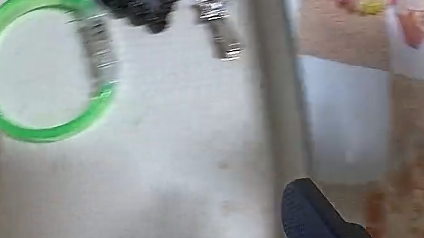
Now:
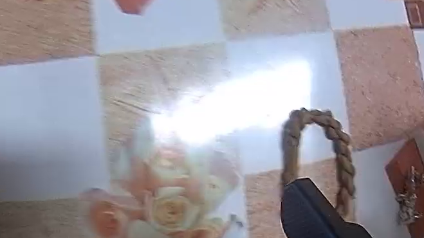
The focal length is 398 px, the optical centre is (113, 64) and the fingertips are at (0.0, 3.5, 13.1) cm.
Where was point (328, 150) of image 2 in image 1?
out of view
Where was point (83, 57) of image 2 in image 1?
[382, 71]
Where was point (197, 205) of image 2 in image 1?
out of view
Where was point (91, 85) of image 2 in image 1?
[385, 94]
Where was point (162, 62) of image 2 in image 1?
out of view
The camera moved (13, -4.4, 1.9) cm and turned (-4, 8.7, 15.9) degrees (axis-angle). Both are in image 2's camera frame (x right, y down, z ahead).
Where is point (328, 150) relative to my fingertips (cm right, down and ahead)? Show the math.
In image 1: out of view, so can't triangulate
Depth ~ 17.8 cm
Right of the camera ~ 10.9 cm
Down from the camera ~ 4.4 cm
From the fingertips = (right, down, depth) - fingertips = (10.9, 4.4, 17.8) - (0.0, 3.5, 13.1) = (10.9, 0.9, 4.7) cm
Between the fingers? no
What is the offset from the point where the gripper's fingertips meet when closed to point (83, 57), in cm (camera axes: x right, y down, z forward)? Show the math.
In image 1: (382, 71)
Lens distortion: too large to triangulate
Depth ~ 18.9 cm
Right of the camera = (x - centre x) * depth / focal length = (83 - 113) * 18.9 / 398 = -1.4 cm
Down from the camera = (y - centre y) * depth / focal length = (57 - 64) * 18.9 / 398 = -0.3 cm
From the fingertips = (right, down, depth) - fingertips = (-1.4, -0.3, 18.9) - (0.0, 3.5, 13.1) = (-1.4, -3.8, 5.8) cm
Between the fingers? no
